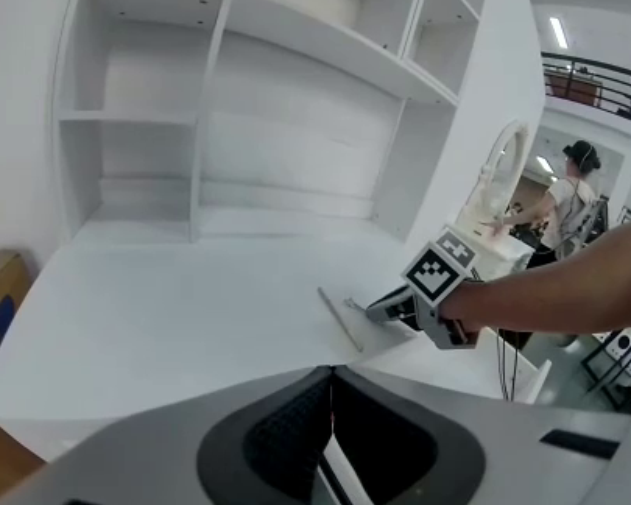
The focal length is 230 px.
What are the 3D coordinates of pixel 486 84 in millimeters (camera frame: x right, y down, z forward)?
(930, -930, 946)

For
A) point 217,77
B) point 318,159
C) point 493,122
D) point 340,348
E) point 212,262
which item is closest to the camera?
point 340,348

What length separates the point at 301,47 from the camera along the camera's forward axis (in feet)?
1.746

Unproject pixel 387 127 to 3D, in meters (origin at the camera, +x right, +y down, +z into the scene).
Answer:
(0.275, -0.491, 0.829)

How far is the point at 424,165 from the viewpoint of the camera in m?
0.755

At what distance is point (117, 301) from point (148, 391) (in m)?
0.166

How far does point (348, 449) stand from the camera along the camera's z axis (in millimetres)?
88

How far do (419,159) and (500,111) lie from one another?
3.392 feet

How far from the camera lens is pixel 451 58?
59.0 centimetres

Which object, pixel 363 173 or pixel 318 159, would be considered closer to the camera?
pixel 318 159

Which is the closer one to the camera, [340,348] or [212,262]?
[340,348]

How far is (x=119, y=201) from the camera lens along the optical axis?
21.78 inches

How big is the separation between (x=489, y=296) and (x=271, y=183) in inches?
26.93

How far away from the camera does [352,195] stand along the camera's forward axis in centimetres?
92.5

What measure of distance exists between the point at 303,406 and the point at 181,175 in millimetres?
709

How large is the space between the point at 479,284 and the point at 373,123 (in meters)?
0.744

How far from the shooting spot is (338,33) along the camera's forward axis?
0.401 meters

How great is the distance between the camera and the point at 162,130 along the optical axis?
529 millimetres

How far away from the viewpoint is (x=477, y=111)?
1016 millimetres

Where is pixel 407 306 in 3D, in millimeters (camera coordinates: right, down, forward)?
(136, 81, 332)

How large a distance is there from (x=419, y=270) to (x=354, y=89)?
2.321 feet

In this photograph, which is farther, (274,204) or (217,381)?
(274,204)

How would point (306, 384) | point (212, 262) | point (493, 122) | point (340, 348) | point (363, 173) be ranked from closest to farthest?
point (306, 384) → point (340, 348) → point (212, 262) → point (363, 173) → point (493, 122)
